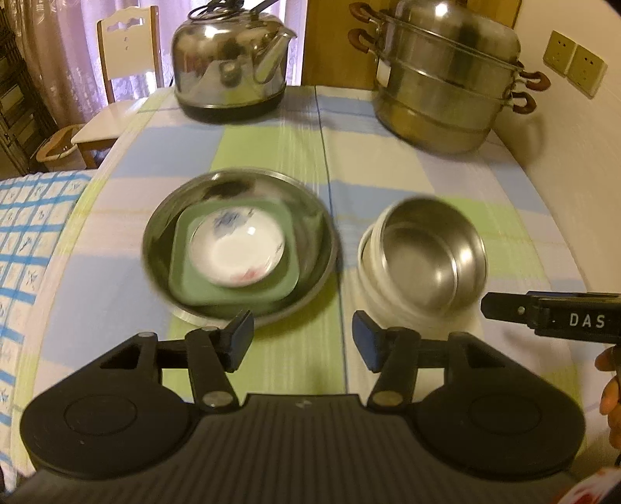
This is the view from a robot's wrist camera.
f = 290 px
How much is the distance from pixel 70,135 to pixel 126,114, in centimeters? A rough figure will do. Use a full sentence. The distance from pixel 70,135 to pixel 126,114 is 62 centimeters.
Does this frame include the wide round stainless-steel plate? yes
